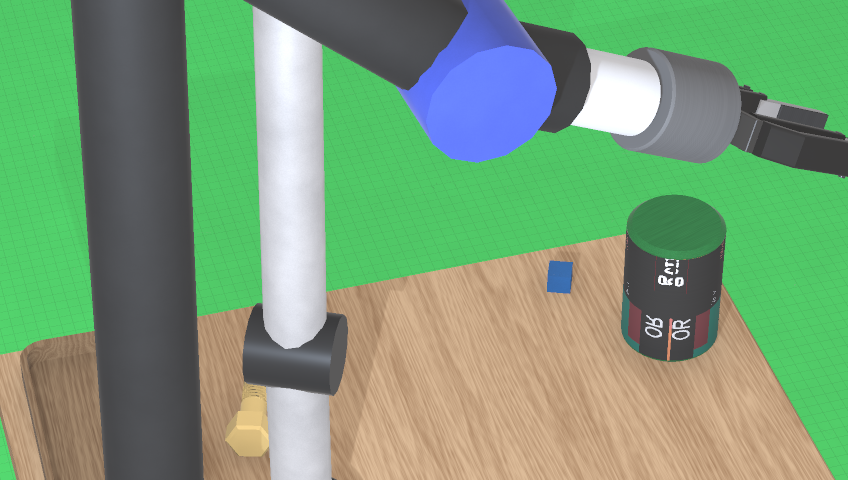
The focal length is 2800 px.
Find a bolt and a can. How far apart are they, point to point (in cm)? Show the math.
Bolt: pixel (250, 424), depth ≈ 203.1 cm
Can: pixel (672, 277), depth ≈ 206.8 cm
Difference in the image plane ≈ 32.7 cm
Depth difference = 206.8 − 203.1 = 3.7 cm
Distance = √(difference in the image plane² + depth difference²) = √(32.7² + 3.7²) = 32.9 cm
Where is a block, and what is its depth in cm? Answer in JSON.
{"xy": [559, 277], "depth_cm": 217.9}
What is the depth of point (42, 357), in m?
2.123
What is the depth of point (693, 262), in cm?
206.0
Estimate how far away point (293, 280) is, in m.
1.810
